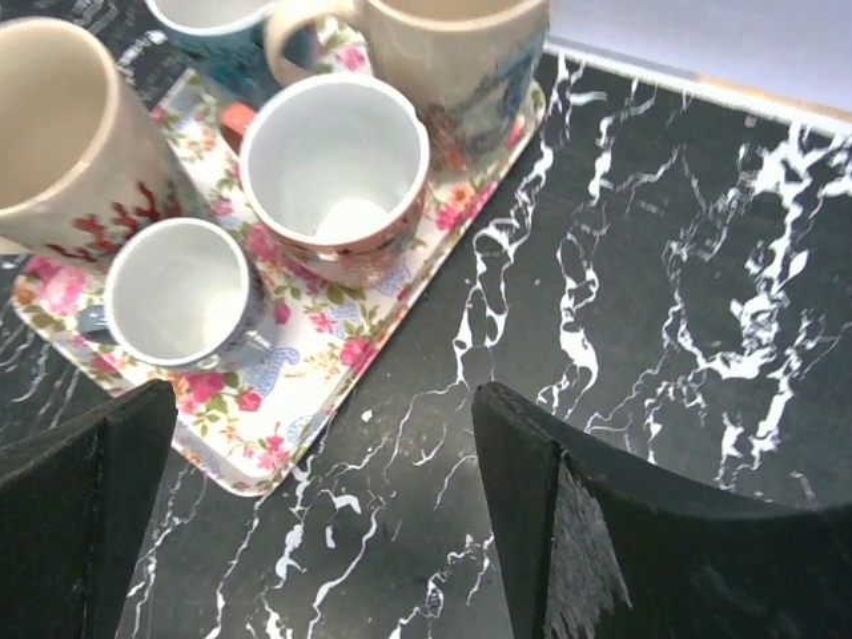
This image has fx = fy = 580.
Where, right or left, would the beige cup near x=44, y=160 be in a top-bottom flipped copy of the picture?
left

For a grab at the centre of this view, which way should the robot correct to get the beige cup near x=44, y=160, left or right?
left

